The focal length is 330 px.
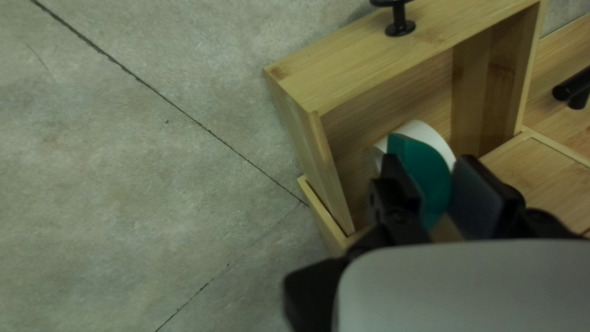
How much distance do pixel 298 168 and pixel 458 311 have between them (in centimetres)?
22.5

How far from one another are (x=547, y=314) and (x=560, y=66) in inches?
12.13

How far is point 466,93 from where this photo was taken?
0.902 feet

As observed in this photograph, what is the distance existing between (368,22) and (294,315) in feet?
0.614

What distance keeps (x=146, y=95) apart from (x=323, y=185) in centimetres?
12.5

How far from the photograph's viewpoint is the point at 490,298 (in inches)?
2.67

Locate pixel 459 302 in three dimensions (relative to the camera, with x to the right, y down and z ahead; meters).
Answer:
(0.033, 0.028, 0.067)

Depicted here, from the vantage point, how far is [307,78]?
0.616 ft

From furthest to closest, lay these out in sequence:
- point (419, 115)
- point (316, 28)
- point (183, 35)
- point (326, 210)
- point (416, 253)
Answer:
point (419, 115)
point (326, 210)
point (316, 28)
point (183, 35)
point (416, 253)

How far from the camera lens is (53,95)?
7.06 inches

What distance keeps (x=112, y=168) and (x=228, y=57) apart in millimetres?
105

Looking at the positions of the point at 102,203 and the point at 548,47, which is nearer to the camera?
the point at 102,203

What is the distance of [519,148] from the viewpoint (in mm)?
240

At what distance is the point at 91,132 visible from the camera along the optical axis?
0.198 meters

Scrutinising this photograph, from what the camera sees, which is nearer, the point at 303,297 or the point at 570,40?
the point at 303,297

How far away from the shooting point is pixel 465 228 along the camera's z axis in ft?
0.474

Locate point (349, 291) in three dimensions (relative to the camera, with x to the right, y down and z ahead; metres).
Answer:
(0.012, 0.028, 0.074)

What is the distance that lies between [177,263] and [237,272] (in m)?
0.065

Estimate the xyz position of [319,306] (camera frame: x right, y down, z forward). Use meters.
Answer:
(0.007, 0.039, 0.092)

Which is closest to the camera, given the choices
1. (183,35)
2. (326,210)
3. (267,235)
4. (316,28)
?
(183,35)

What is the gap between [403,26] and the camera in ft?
0.622

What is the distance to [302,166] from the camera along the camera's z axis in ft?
0.887

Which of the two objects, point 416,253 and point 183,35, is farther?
point 183,35
